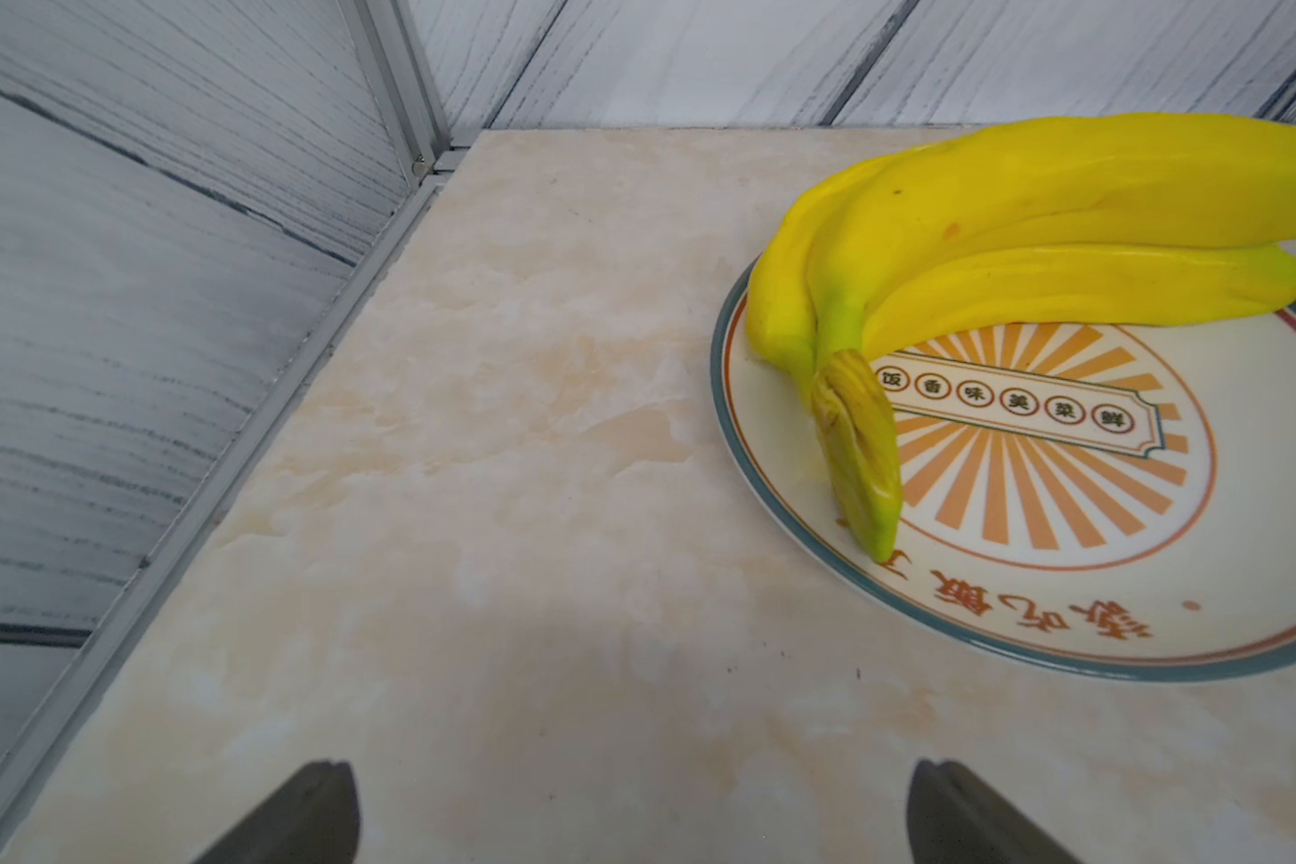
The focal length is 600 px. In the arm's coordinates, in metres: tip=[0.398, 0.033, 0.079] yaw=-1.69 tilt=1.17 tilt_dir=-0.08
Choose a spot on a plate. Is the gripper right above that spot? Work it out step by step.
Plate: pixel (1261, 596)
Where the gripper would land: (632, 837)
Error right in the image: about 0.165 m
Error up in the image: about 0.045 m
Image right, in the arm's axes = (cos(yaw), sin(yaw)) = (cos(-1.69), sin(-1.69)) = (-0.119, -0.993)
Image up, in the arm's axes = (-sin(yaw), cos(yaw)) = (0.993, -0.119)
Move = error right * image right + error up * image up = 0.165 * (-0.119, -0.993) + 0.045 * (0.993, -0.119) = (0.025, -0.169) m
Goal = tip + move = (0.398, 0.033) + (0.025, -0.169) = (0.423, -0.136) m
Length of the move = sqrt(0.025^2 + (-0.169)^2) = 0.171 m
Lined up (within 0.02 m)? 0.171 >= 0.02, so no
